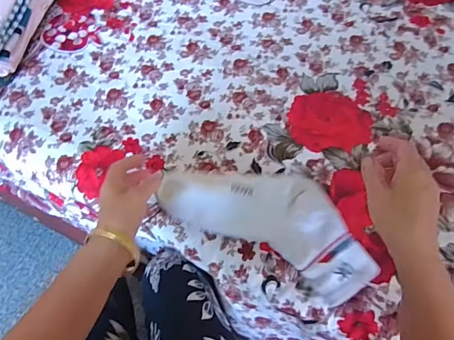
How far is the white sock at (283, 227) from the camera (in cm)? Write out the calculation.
Edge pixels: (170, 171), (369, 284)
True size ≈ 29.0 cm
Apparent size = sqrt((369 - 170)^2 + (284 - 171)^2) = 229 px
Focal length ≈ 380 px
Depth = focal length * true size / apparent size = 380 * 29.0 / 229 = 48.1 cm
